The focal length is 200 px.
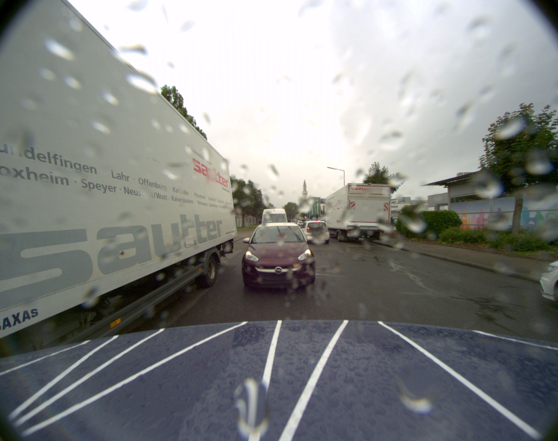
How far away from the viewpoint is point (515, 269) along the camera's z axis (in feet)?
20.6

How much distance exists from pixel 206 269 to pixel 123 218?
8.85 feet

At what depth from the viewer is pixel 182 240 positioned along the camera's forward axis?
3.34 metres

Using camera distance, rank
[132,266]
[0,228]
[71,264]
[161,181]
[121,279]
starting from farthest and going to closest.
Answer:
[161,181] → [132,266] → [121,279] → [71,264] → [0,228]

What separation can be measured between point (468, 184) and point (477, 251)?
39.2 feet

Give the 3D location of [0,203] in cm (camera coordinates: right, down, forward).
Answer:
(-179, -12, 125)

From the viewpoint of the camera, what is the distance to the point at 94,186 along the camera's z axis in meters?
1.89

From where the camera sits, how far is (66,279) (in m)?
1.57

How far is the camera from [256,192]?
1695 inches

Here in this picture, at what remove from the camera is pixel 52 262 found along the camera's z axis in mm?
1484

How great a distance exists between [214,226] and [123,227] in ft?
9.22

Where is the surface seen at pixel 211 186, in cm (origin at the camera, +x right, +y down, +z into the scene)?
(-180, -95, 517)

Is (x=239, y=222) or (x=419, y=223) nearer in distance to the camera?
(x=419, y=223)

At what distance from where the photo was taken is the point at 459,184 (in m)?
18.2

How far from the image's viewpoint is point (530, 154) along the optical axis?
789 centimetres

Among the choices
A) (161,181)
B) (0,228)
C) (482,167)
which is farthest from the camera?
(482,167)

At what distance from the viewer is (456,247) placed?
1023 cm

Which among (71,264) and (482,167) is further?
(482,167)

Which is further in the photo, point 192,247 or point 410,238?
point 410,238

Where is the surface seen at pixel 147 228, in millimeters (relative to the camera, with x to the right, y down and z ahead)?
(-1722, 69, 2541)

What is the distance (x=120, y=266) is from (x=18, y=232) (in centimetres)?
86

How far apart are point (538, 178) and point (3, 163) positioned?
14.9m

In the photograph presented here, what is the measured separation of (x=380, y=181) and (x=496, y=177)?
1092 centimetres
